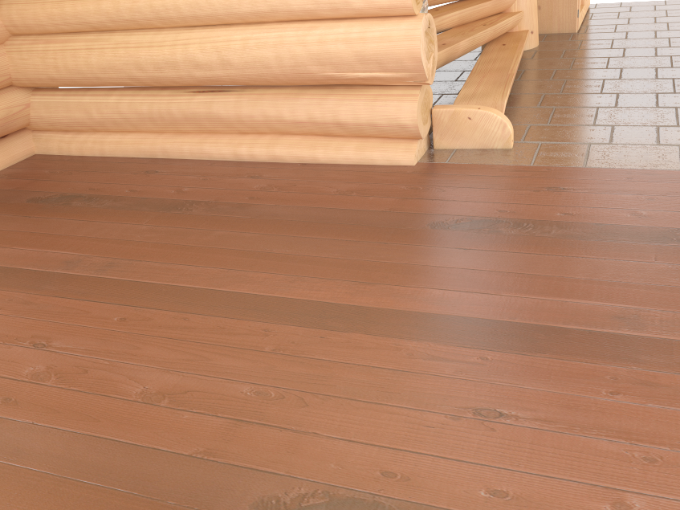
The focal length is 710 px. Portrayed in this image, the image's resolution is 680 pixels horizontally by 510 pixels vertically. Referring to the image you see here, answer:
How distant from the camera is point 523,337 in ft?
8.68

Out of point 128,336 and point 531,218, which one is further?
point 531,218

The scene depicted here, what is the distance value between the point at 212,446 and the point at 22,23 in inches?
159

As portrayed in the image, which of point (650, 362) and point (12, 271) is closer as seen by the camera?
point (650, 362)

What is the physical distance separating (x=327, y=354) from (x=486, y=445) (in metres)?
0.74

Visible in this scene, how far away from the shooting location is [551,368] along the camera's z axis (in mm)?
2463

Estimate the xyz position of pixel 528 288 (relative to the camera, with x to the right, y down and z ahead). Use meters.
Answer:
(0.79, 0.14, 2.96)

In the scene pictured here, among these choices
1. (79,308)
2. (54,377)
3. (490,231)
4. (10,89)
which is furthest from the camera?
(10,89)

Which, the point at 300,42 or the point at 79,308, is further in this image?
the point at 300,42

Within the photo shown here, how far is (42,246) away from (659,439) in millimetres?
3186

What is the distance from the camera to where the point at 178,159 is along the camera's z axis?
16.5 feet

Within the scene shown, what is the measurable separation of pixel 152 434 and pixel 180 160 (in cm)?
297

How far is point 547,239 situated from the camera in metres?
3.34

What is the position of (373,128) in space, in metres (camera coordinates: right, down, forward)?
(0.21, -0.80, 4.45)

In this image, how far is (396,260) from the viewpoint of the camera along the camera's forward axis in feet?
10.8

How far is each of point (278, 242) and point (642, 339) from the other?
1.80 meters

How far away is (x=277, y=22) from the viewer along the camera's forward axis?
176 inches

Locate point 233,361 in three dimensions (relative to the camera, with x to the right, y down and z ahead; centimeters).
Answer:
(-40, 40, 271)

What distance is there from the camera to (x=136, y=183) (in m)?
4.67

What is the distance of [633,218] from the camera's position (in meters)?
3.44

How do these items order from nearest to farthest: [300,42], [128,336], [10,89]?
[128,336] → [300,42] → [10,89]

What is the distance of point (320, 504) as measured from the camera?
2.02 metres

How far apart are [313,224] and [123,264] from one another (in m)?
0.99
